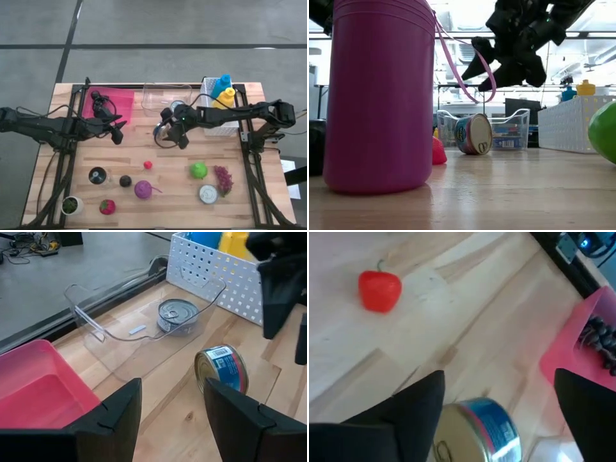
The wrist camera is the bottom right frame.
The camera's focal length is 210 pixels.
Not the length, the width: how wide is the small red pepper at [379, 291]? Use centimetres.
The small red pepper at [379, 291]: about 4.5 centimetres.
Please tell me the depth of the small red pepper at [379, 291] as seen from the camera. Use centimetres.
It's 20.3 centimetres away.
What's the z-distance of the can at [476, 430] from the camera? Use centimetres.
It's about 15.5 centimetres away.
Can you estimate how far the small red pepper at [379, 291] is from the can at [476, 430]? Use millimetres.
That's roughly 159 millimetres.
